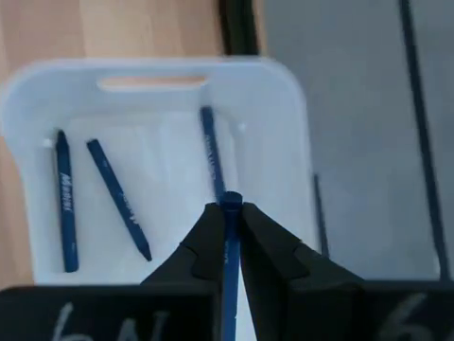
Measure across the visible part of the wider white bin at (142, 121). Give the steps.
Physical size ~ 17.2 cm
Edges: (22, 177), (308, 153)
Apparent size = sqrt((308 - 22)**2 + (177 - 153)**2) = 287 px
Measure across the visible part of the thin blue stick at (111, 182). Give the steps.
Physical size ~ 8.9 cm
Edges: (91, 140), (150, 261)
Apparent size = sqrt((150 - 91)**2 + (261 - 140)**2) = 135 px
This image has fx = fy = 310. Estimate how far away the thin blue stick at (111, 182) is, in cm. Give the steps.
Depth = focal length * physical size / apparent size = 310 * 8.9 / 135 = 20.4 cm
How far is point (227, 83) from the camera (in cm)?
17.1
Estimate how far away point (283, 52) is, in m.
1.234
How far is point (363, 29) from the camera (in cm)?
133.8
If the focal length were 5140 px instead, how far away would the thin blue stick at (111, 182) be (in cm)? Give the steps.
Depth = focal length * physical size / apparent size = 5140 * 8.9 / 135 = 338.9 cm
